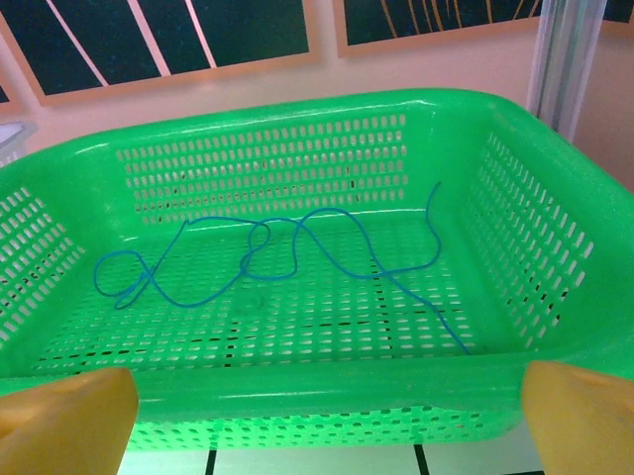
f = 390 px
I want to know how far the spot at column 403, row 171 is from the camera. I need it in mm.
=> About 310 mm.
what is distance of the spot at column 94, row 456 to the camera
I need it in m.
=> About 0.079 m.
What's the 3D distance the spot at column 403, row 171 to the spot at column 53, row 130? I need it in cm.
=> About 42.4 cm.
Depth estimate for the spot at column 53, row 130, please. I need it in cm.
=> About 46.7 cm.
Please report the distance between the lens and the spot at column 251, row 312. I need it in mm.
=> About 262 mm.
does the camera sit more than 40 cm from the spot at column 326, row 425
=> No.
